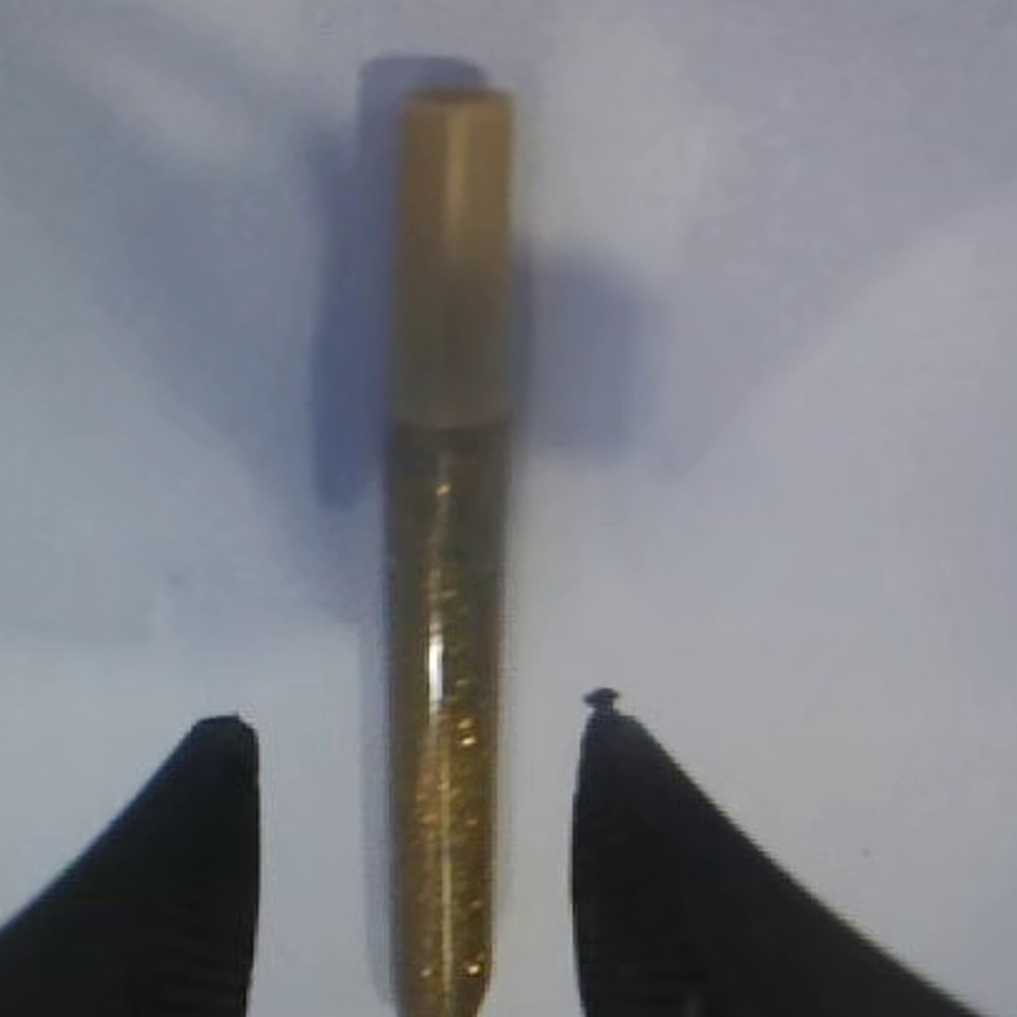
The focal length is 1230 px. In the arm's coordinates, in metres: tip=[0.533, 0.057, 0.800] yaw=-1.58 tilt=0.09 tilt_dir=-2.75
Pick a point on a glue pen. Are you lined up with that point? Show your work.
Glue pen: at (448, 624)
Spot straight below the gripper: (411, 666)
Gap right in the picture ≈ 0.004 m
Gap up in the picture ≈ 0.005 m
Picture right, in the arm's axes = (cos(yaw), sin(yaw)) = (cos(-1.58), sin(-1.58)) = (-0.009, -1.000)
Picture up, in the arm's axes = (-sin(yaw), cos(yaw)) = (1.000, -0.009)
Move = gap right × picture right + gap up × picture up = 0.004 × (-0.009, -1.000) + 0.005 × (1.000, -0.009) = (0.005, -0.004) m
New position = tip + move = (0.533, 0.057) + (0.005, -0.004) = (0.538, 0.053) m
Distance to move = √(0.005² + (-0.004)²) = 0.006 m
Lined up (within 0.02 m)? 0.006 < 0.02, so yes
